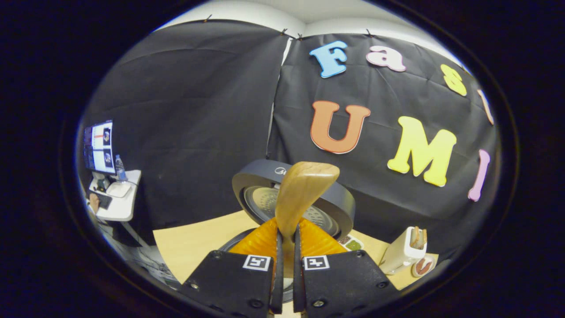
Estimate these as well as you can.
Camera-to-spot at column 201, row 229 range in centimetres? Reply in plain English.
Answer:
Approximately 44.6cm.
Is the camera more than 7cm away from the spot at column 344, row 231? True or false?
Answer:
True.
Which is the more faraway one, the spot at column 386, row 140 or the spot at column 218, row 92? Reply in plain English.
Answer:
I think the spot at column 218, row 92.
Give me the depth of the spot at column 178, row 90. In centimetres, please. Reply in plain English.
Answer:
I'd estimate 66.9cm.
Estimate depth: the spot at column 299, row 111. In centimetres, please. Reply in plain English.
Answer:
Estimated at 78.6cm.
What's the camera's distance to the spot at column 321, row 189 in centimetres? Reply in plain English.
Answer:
Its depth is about 8.9cm.
